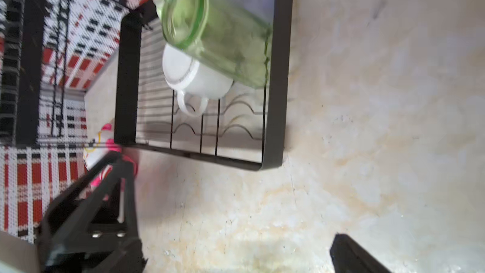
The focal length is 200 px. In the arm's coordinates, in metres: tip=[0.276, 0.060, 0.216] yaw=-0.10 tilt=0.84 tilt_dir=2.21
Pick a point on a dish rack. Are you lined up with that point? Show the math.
Dish rack: pixel (236, 135)
Going straight down, the gripper lands at: (334, 198)
Error right in the image ≈ -0.144 m
Error up in the image ≈ 0.084 m
Image right, in the arm's axes = (cos(yaw), sin(yaw)) = (cos(-0.10), sin(-0.10)) = (0.995, -0.100)
Image up, in the arm's axes = (-sin(yaw), cos(yaw)) = (0.100, 0.995)
Move = error right × image right + error up × image up = -0.144 × (0.995, -0.100) + 0.084 × (0.100, 0.995) = (-0.135, 0.098) m
Goal = tip + move = (0.276, 0.060) + (-0.135, 0.098) = (0.141, 0.158) m
Distance to move = √((-0.135)² + 0.098²) = 0.167 m
Lined up (within 0.02 m)? 0.167 ≥ 0.02, so no
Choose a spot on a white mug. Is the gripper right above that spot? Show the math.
White mug: pixel (190, 77)
Going straight down, the gripper lands at: (334, 198)
Error right in the image ≈ -0.155 m
Error up in the image ≈ 0.150 m
Image right, in the arm's axes = (cos(yaw), sin(yaw)) = (cos(-0.10), sin(-0.10)) = (0.995, -0.100)
Image up, in the arm's axes = (-sin(yaw), cos(yaw)) = (0.100, 0.995)
Move = error right × image right + error up × image up = -0.155 × (0.995, -0.100) + 0.150 × (0.100, 0.995) = (-0.139, 0.165) m
Goal = tip + move = (0.276, 0.060) + (-0.139, 0.165) = (0.137, 0.225) m
Distance to move = √((-0.139)² + 0.165²) = 0.216 m
Lined up (within 0.02 m)? 0.216 ≥ 0.02, so no
